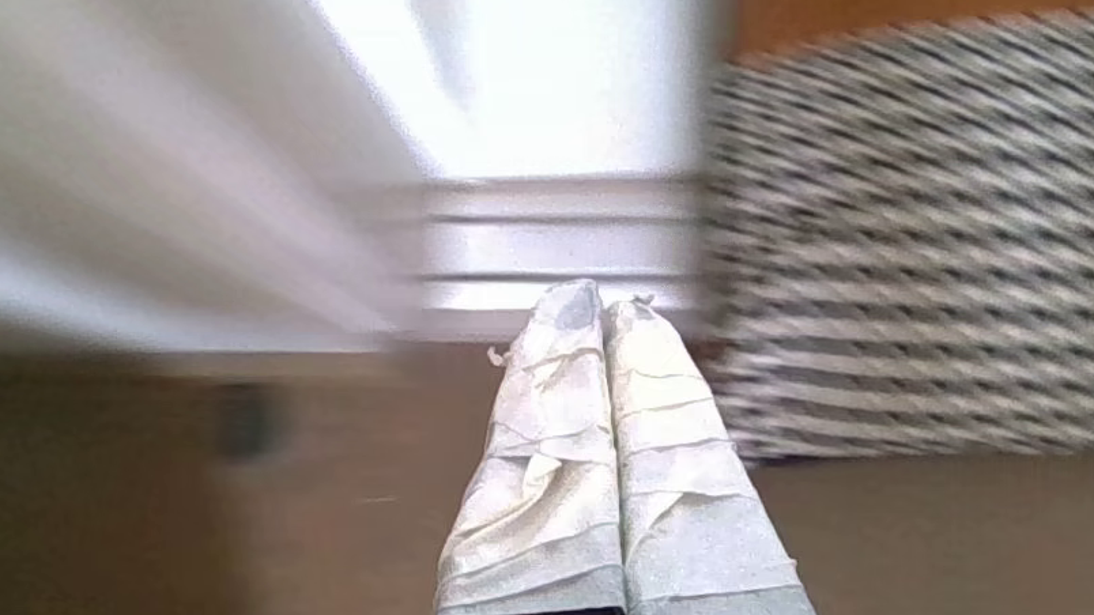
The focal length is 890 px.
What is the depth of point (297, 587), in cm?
65.7
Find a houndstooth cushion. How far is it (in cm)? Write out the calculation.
Position in the image: (1044, 208)
Edges: (1042, 18), (1042, 451)
Apparent size = 451 − 18 = 433 px
Real size ≈ 23.3 cm
Depth = focal length × real size ÷ apparent size = 890 × 23.3 ÷ 433 = 47.9 cm
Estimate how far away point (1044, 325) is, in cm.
46.7
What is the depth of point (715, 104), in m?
0.597
